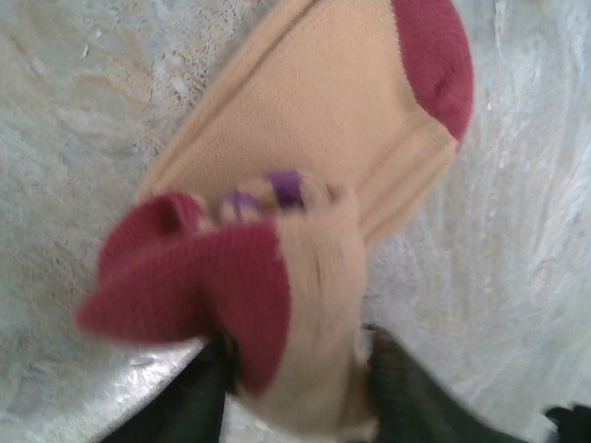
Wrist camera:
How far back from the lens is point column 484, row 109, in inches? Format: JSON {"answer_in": 6.7}
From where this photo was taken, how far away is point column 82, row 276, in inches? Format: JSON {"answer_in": 3.8}
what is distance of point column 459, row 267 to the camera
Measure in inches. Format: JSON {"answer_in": 6.9}
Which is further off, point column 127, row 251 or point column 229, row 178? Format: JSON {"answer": "point column 229, row 178"}
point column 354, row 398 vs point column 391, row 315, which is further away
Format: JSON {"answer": "point column 391, row 315"}
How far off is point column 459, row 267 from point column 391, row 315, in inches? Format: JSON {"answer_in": 1.8}
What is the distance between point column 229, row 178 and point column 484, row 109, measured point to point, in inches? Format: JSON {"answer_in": 5.1}
